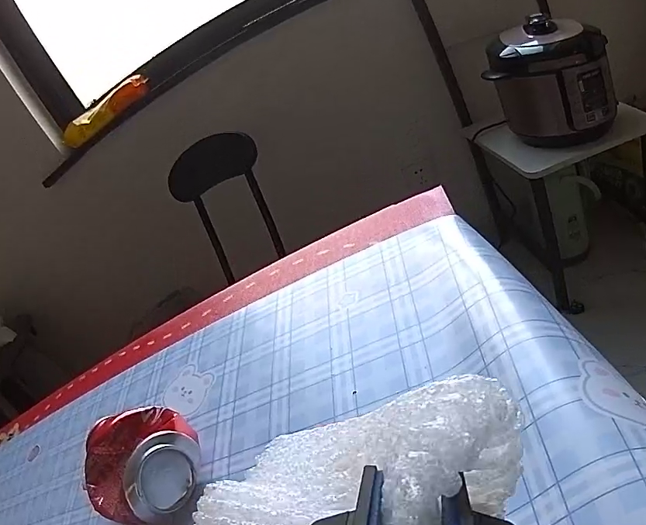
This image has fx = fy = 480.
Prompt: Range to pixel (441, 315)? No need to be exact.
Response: 12 inches

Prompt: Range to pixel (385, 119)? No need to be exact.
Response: 49 inches

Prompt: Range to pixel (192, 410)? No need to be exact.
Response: 15 inches

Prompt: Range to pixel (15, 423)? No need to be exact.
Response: 24 inches

